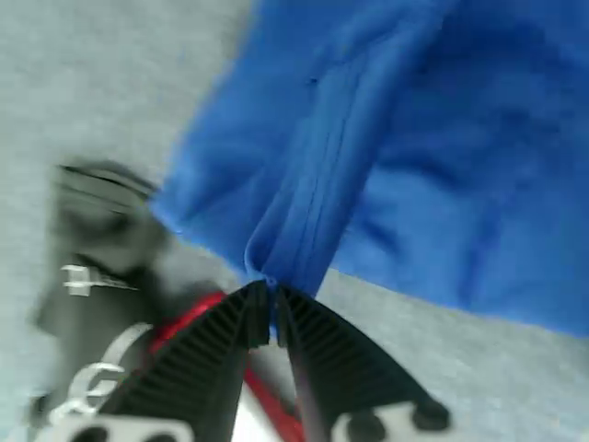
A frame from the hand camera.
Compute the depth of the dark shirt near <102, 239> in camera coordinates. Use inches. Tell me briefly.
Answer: Depth: 10.0 inches.
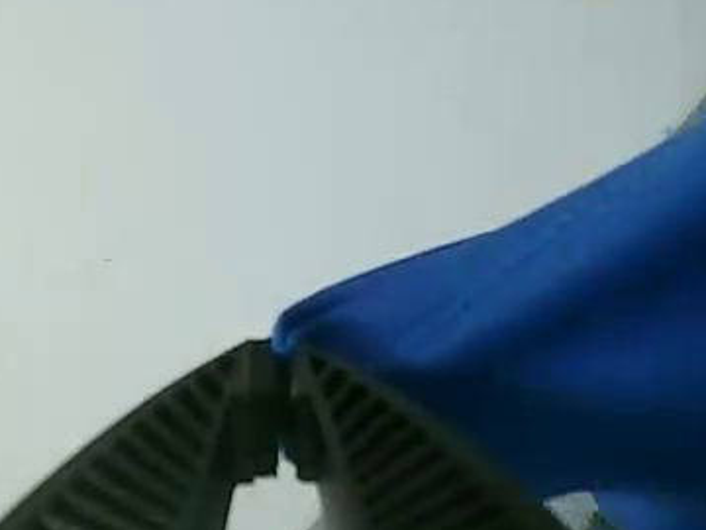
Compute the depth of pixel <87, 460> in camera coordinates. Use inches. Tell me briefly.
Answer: Depth: 4.0 inches.
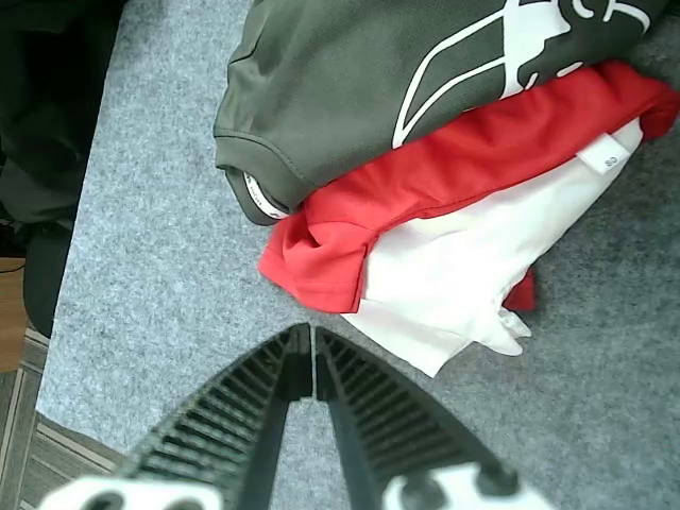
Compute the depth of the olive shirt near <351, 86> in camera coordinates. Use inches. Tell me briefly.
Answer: Depth: 9.0 inches.
